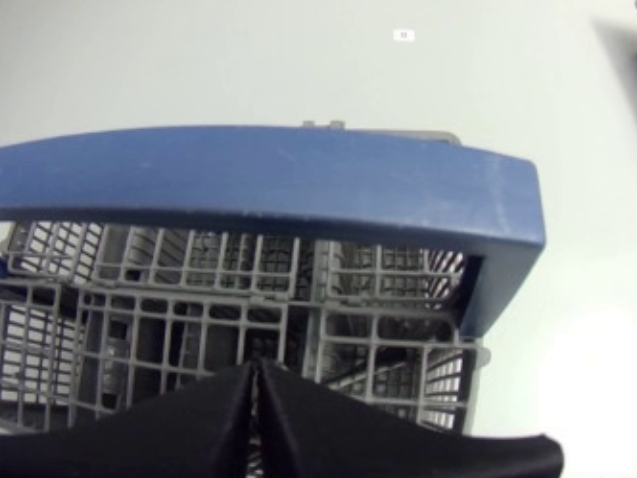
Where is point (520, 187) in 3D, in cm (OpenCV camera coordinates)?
(3.4, -0.9, 6.7)

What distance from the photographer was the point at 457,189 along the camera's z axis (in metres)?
0.064

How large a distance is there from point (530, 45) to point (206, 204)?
383 millimetres

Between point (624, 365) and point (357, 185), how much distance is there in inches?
11.02

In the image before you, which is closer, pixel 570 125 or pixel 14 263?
pixel 14 263

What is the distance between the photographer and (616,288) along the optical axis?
0.252 m

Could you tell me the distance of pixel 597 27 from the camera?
0.335 meters

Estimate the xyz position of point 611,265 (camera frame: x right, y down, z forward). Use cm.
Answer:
(20.9, 1.6, 25.8)

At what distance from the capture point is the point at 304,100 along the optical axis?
0.337m

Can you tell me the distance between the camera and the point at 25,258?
6.95 inches

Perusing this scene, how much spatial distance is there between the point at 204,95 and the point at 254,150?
321 millimetres

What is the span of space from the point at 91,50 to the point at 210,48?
0.521 ft

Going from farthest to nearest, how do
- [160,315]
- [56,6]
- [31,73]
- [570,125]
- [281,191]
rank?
1. [56,6]
2. [31,73]
3. [570,125]
4. [160,315]
5. [281,191]

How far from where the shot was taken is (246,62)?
36.2 centimetres

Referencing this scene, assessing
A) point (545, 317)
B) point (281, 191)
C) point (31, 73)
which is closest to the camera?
point (281, 191)

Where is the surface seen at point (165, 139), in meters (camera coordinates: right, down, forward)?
(-0.025, -0.017, 0.069)

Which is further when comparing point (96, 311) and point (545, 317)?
point (545, 317)

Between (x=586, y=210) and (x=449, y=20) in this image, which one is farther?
(x=449, y=20)

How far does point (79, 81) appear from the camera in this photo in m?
0.393

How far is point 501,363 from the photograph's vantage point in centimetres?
24.8

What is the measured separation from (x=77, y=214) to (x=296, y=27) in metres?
0.359

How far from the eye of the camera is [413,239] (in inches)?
2.50

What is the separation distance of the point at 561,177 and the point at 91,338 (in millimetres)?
315
